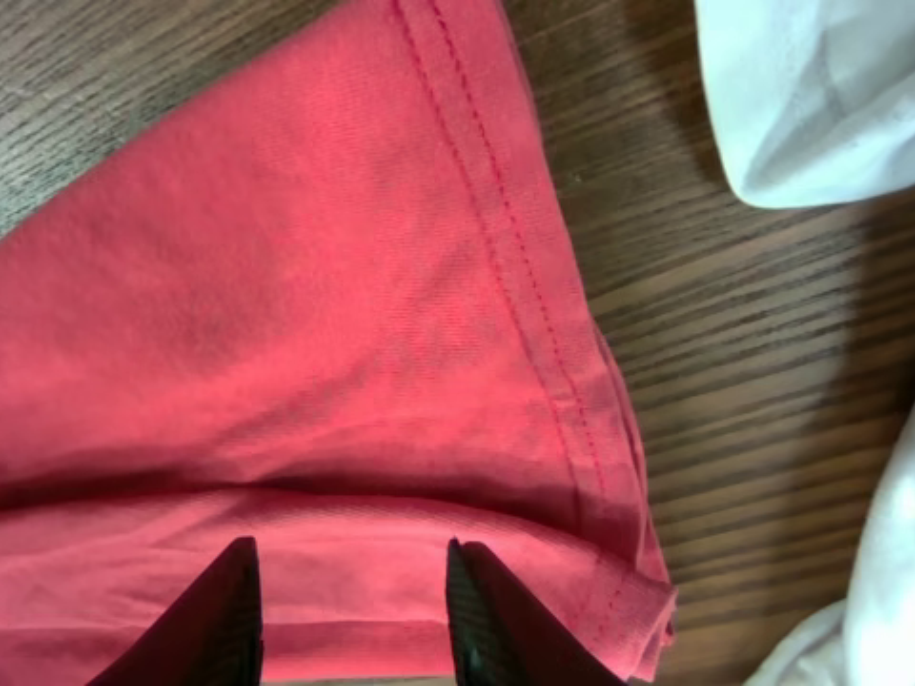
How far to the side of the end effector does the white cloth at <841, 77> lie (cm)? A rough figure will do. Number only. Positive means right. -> +9
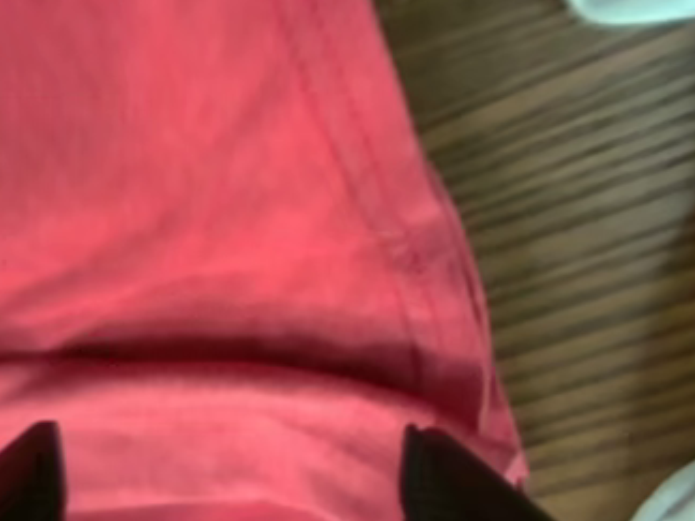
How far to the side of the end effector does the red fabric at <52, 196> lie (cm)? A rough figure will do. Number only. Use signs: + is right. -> -4
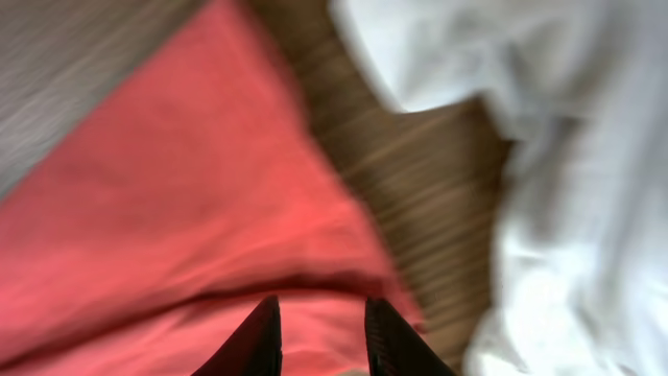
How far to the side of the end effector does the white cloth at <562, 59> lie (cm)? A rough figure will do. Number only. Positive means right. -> +7
